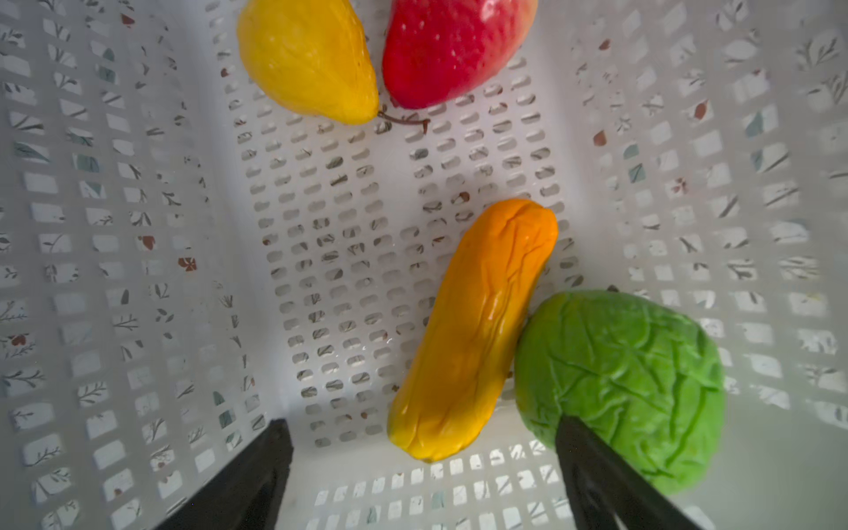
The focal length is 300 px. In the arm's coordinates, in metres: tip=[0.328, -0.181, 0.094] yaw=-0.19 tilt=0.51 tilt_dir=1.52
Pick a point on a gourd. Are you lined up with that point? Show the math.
Gourd: at (443, 407)
Spot straight below the gripper: (427, 394)
Error right in the picture ≈ 0.006 m
Error up in the picture ≈ -0.004 m
Picture right, in the arm's axes = (cos(yaw), sin(yaw)) = (cos(-0.19), sin(-0.19)) = (0.982, -0.189)
Picture up, in the arm's axes = (-sin(yaw), cos(yaw)) = (0.189, 0.982)
Move = error right × picture right + error up × picture up = 0.006 × (0.982, -0.189) + (-0.004) × (0.189, 0.982) = (0.005, -0.005) m
Goal = tip + move = (0.328, -0.181) + (0.005, -0.005) = (0.333, -0.186) m
Length of the move = √(0.005² + (-0.005)²) = 0.007 m
Lined up (within 0.02 m)? 0.007 < 0.02, so yes
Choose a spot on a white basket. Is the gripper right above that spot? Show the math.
White basket: at (228, 241)
Spot straight below the gripper: (427, 394)
Error right in the picture ≈ -0.116 m
Error up in the picture ≈ 0.067 m
Picture right, in the arm's axes = (cos(yaw), sin(yaw)) = (cos(-0.19), sin(-0.19)) = (0.982, -0.189)
Picture up, in the arm's axes = (-sin(yaw), cos(yaw)) = (0.189, 0.982)
Move = error right × picture right + error up × picture up = -0.116 × (0.982, -0.189) + 0.067 × (0.189, 0.982) = (-0.101, 0.088) m
Goal = tip + move = (0.328, -0.181) + (-0.101, 0.088) = (0.227, -0.093) m
Length of the move = √((-0.101)² + 0.088²) = 0.134 m
Lined up (within 0.02 m)? 0.134 ≥ 0.02, so no
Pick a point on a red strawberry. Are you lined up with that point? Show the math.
Red strawberry: at (452, 41)
Spot straight below the gripper: (427, 394)
Error right in the picture ≈ 0.011 m
Error up in the picture ≈ 0.139 m
Picture right, in the arm's axes = (cos(yaw), sin(yaw)) = (cos(-0.19), sin(-0.19)) = (0.982, -0.189)
Picture up, in the arm's axes = (-sin(yaw), cos(yaw)) = (0.189, 0.982)
Move = error right × picture right + error up × picture up = 0.011 × (0.982, -0.189) + 0.139 × (0.189, 0.982) = (0.037, 0.134) m
Goal = tip + move = (0.328, -0.181) + (0.037, 0.134) = (0.365, -0.047) m
Length of the move = √(0.037² + 0.134²) = 0.139 m
Lined up (within 0.02 m)? 0.139 ≥ 0.02, so no
